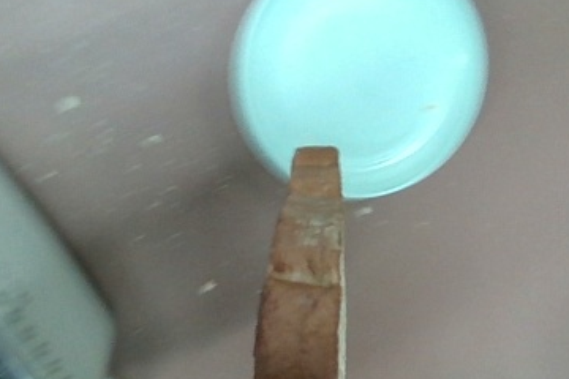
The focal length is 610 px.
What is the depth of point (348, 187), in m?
0.516
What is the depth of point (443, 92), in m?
0.516
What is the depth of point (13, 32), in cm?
43.6
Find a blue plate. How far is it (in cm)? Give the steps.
Pixel: (361, 56)
Endpoints: (240, 29), (481, 104)
Span in pixels = sqrt((481 - 240)^2 + (104 - 29)^2) = 252 px
Real span: about 20.9 cm
Depth = focal length * real span / span in pixels = 610 * 20.9 / 252 = 50.6 cm
